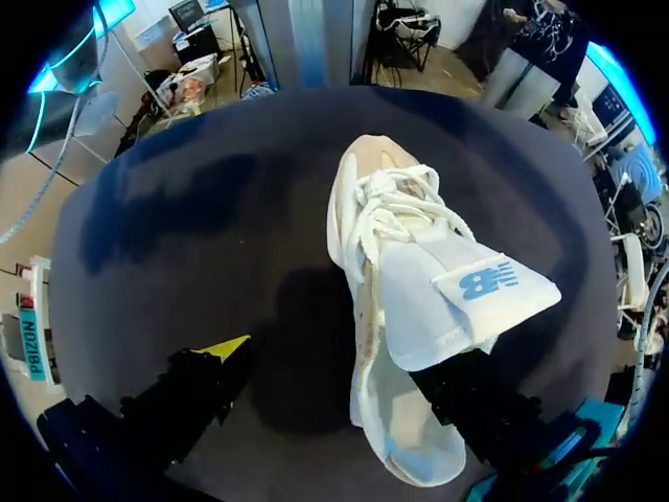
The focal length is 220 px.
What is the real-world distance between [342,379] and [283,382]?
0.06 metres

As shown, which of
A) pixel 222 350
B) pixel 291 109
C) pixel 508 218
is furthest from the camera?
pixel 291 109

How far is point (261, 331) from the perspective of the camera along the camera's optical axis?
200 millimetres

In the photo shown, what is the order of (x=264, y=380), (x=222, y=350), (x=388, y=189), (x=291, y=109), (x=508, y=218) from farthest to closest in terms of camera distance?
(x=291, y=109) → (x=508, y=218) → (x=264, y=380) → (x=388, y=189) → (x=222, y=350)

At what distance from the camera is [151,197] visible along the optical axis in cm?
23.6

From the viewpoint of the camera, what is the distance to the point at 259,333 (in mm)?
200

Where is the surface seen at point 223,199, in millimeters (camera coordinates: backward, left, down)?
(-230, 128, -67)

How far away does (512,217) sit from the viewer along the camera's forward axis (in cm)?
22.1

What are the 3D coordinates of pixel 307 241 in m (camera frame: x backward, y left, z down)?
(-0.218, 0.025, -0.015)

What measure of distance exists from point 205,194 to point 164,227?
0.07 meters

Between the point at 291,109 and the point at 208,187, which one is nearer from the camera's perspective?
the point at 208,187

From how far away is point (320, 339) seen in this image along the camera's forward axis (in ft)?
0.65

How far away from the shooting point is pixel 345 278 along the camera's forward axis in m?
0.21

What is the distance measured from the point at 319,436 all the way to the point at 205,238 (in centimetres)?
25.1

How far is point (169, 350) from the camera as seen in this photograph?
195 millimetres

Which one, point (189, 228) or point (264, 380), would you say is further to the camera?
point (189, 228)

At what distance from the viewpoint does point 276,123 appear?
0.25m

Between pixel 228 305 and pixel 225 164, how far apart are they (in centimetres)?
17.3

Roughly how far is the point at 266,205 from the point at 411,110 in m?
0.25

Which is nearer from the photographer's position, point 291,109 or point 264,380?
point 264,380

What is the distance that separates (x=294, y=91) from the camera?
26.8 centimetres

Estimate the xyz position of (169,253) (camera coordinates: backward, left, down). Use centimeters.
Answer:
(-21.9, 20.0, -0.3)

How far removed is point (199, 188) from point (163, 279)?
4.83 inches
